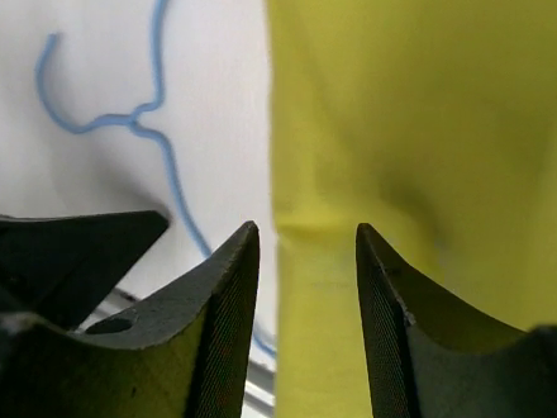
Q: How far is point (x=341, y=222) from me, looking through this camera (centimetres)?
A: It's about 21.8 centimetres away.
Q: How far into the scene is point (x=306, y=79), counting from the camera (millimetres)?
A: I'd estimate 203 millimetres.
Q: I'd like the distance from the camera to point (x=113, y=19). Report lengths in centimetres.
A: Point (x=113, y=19) sits about 27.2 centimetres away.
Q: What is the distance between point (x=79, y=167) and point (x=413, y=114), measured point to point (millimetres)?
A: It comes to 242 millimetres.
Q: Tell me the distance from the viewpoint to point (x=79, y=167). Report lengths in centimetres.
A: 34.0 centimetres or so.
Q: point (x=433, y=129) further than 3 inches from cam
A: yep
